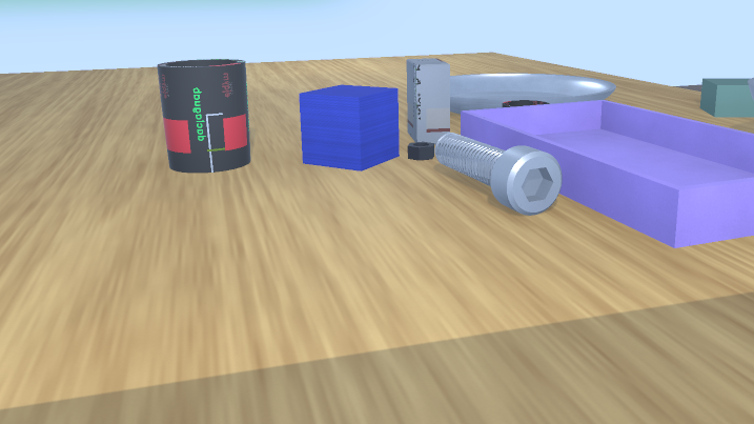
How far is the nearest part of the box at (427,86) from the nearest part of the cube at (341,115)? 33 mm
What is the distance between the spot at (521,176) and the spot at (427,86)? 172 mm
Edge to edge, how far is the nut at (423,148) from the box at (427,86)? 27 mm
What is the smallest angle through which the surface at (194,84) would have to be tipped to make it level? 90°
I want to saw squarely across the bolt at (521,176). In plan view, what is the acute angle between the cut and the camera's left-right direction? 22°
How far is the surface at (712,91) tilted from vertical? 0°
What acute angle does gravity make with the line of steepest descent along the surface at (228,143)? 2°
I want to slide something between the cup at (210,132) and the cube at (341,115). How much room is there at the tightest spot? 33 mm
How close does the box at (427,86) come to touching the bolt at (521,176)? 81 mm
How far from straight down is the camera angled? 73°
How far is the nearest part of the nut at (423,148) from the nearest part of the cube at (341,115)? 7 mm
